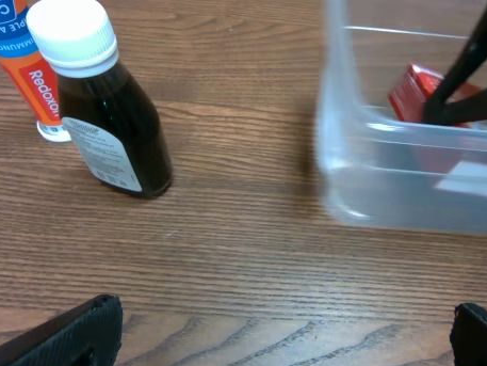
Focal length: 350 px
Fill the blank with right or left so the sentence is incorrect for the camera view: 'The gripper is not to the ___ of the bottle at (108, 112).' right
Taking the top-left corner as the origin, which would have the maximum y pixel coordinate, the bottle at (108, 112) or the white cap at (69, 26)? the bottle
